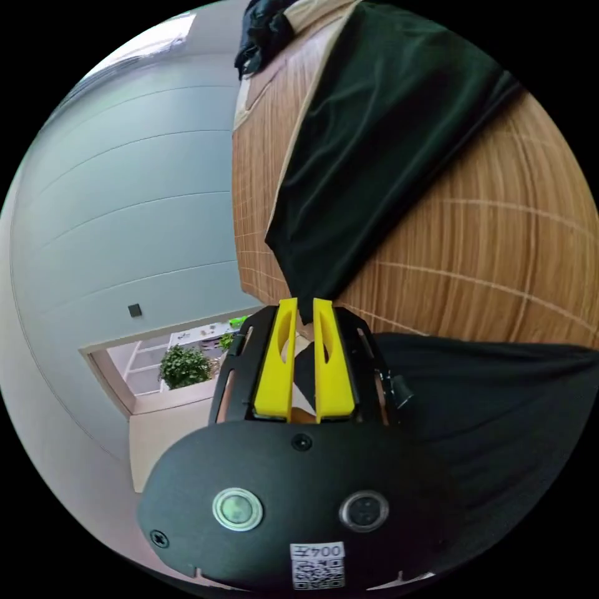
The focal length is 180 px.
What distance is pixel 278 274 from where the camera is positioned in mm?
570

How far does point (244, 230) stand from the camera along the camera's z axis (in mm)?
779

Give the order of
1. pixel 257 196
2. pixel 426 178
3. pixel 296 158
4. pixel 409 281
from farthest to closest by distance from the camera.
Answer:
pixel 257 196, pixel 296 158, pixel 409 281, pixel 426 178

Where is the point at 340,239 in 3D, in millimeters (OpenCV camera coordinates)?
(63, -108, 284)

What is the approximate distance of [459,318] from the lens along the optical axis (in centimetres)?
15.2

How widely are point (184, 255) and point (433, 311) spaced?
1.766 meters

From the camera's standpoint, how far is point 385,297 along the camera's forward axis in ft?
0.802

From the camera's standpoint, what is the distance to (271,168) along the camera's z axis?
1.519 feet

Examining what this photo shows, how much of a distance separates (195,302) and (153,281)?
46.6 cm

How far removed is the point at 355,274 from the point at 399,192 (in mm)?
145

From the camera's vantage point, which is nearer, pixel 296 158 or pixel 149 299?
pixel 296 158

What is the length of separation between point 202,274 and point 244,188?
3.568 feet

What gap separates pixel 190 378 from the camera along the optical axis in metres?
2.272

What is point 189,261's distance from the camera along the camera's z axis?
1400mm

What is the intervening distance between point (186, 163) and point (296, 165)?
157.6 cm

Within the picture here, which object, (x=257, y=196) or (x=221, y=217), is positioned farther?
(x=221, y=217)

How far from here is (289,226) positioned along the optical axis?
415 millimetres

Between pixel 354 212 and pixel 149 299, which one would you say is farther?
pixel 149 299

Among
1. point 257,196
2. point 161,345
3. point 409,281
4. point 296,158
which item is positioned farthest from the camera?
point 161,345

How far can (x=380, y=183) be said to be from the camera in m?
0.190

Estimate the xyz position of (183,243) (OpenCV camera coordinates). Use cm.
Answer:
(-108.6, -54.1, 131.5)

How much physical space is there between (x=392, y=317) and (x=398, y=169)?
0.666 ft

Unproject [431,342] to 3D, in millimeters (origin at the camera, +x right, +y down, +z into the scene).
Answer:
(158, 47, 182)
